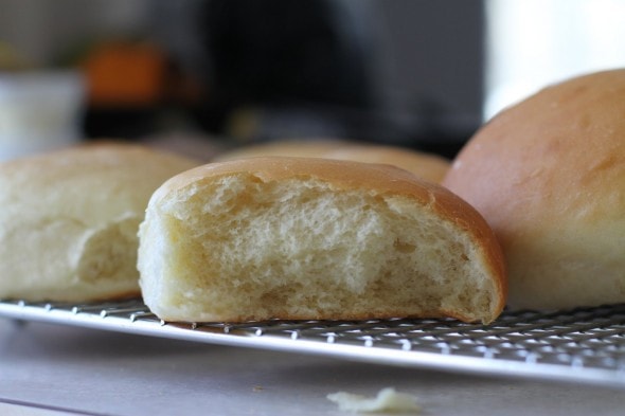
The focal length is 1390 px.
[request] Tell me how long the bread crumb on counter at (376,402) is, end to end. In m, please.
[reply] Maybe 0.019m.
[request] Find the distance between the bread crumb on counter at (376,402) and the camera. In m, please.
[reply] Roughly 0.285m from the viewpoint.
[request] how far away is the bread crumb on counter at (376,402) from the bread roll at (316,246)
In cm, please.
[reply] It's about 4.2cm.
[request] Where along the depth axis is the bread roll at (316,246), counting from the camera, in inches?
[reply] Roughly 12.2in.
